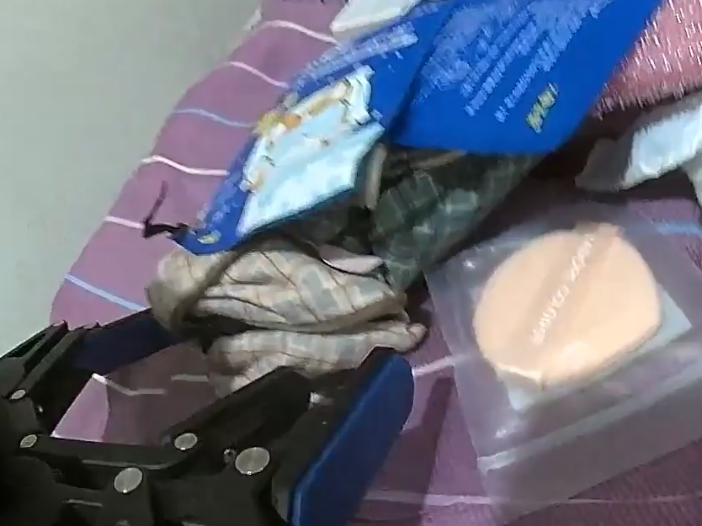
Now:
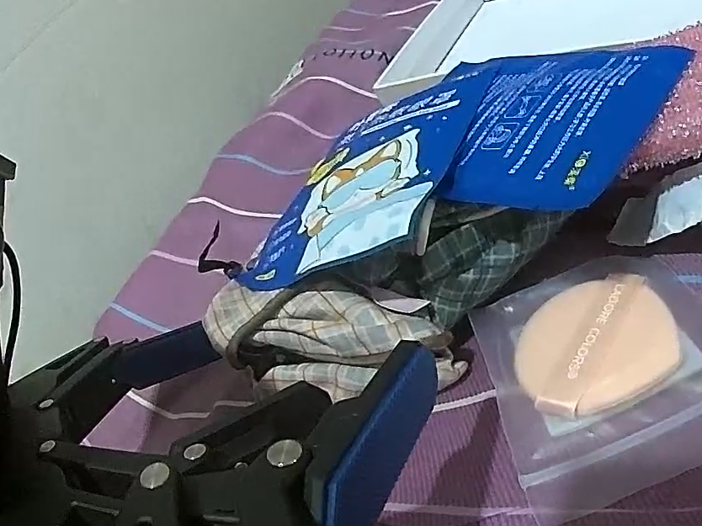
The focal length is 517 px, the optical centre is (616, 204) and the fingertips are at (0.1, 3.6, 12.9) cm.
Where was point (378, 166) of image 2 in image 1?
[325, 110]
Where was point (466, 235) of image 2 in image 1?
[421, 184]
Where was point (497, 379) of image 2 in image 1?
[455, 345]
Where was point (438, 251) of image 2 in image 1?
[389, 202]
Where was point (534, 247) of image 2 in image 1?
[496, 197]
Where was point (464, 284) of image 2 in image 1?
[419, 238]
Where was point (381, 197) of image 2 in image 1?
[327, 144]
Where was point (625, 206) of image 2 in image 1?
[596, 147]
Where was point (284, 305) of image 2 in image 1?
[228, 269]
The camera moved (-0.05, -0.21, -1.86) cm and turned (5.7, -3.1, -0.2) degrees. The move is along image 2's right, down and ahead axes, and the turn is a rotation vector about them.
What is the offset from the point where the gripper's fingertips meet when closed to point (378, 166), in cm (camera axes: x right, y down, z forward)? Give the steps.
Match in image 1: (325, 110)
Lens distortion: too large to triangulate
Depth ≈ 17.9 cm
Right of the camera ≈ -8.9 cm
Down from the camera ≈ -1.5 cm
Offset = (right, down, depth) − fingertips = (-8.9, -1.5, 17.9) − (0.1, 3.6, 12.9) = (-9.0, -5.1, 5.0) cm
Would the fingertips close on that exact spot? no
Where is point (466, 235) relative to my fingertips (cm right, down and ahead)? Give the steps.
Match in image 1: (421, 184)
Lens distortion: too large to triangulate
Depth ≈ 16.9 cm
Right of the camera = (x − centre x) × depth ÷ focal length = (466 − 616) × 16.9 ÷ 517 = -4.9 cm
Down from the camera = (y − centre y) × depth ÷ focal length = (235 − 204) × 16.9 ÷ 517 = 1.0 cm
Offset = (right, down, depth) − fingertips = (-4.9, 1.0, 16.9) − (0.1, 3.6, 12.9) = (-5.0, -2.6, 4.0) cm
Would the fingertips close on that exact spot? no
